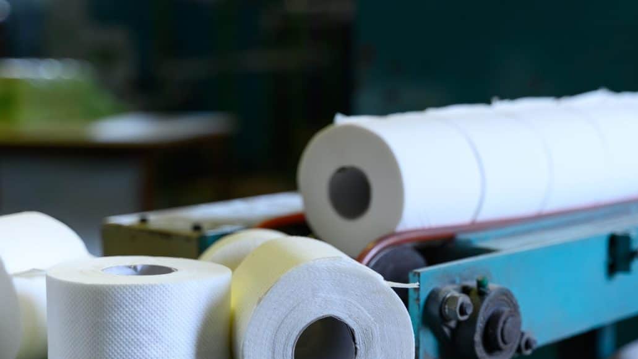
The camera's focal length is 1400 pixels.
Depth-wise, of the surface at column 632, row 168 and the metal bolt near column 500, row 330, the nearer is the metal bolt near column 500, row 330.
In this image, the depth of the metal machine part near column 196, row 225 is roughly 107.3 cm.
The camera sees the industrial machine near column 535, row 274 at a depth of 97.4 cm.
The surface at column 276, row 304 has a depth from the camera of 82.6 cm.
